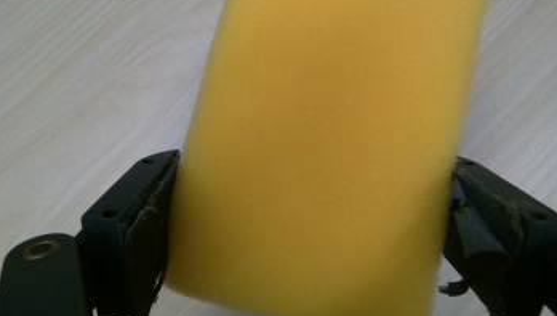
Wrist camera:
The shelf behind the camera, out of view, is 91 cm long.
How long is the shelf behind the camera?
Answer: 91 cm
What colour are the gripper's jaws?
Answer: Black or very dark
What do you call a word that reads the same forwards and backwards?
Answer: A word that reads the same in both directions is called a palindrome.
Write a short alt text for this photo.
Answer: A close-up of a foam block between two dark gripper jaws, above a pale wood-grain surface.
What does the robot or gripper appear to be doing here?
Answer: It seems to be gripping or about to grip a soft foam block between its two jaws.
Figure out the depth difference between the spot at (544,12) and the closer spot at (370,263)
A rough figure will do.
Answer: ~3 inches
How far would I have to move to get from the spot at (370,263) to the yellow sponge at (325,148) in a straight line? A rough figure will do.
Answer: ~1 inch
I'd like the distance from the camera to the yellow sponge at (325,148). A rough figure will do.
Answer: ~3 inches
